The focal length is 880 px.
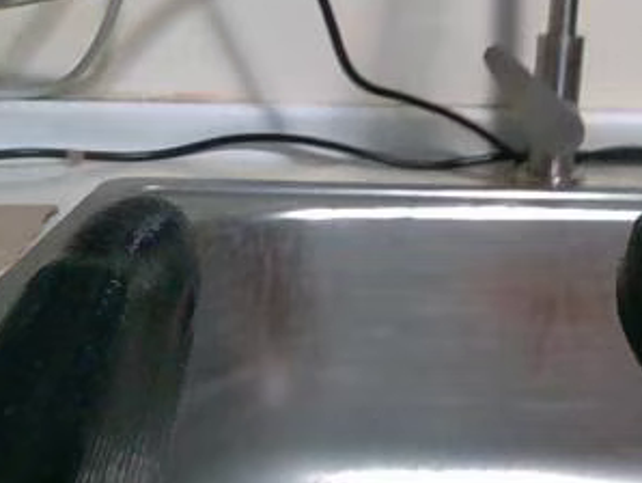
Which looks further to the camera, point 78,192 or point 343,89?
point 343,89

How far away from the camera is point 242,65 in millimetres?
555

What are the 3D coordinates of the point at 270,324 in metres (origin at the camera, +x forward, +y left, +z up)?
(0.461, 0.027, -0.043)

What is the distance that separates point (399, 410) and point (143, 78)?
26.5 centimetres

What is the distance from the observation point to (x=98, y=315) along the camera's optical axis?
0.237 feet

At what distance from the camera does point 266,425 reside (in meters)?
0.467

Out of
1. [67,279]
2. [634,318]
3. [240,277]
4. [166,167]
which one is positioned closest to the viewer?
[67,279]

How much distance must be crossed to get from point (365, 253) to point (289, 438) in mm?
107

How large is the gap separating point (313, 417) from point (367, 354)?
0.147ft

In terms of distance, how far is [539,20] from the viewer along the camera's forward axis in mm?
542

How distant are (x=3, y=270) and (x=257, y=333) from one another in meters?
0.142

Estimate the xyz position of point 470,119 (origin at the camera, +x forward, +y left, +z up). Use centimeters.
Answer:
(55.4, -9.8, 8.0)

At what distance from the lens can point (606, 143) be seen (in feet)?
1.829

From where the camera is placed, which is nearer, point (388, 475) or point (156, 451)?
point (156, 451)

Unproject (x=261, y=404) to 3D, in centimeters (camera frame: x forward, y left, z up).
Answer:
(46.5, 3.1, -8.5)

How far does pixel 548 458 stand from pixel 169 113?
0.315 m

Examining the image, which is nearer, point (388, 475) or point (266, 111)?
point (388, 475)

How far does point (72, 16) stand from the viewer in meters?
0.542

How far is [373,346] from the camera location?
1.588 feet

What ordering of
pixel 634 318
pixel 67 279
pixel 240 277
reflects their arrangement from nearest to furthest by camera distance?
pixel 67 279
pixel 634 318
pixel 240 277

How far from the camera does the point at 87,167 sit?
20.88 inches

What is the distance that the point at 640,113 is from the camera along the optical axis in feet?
1.844
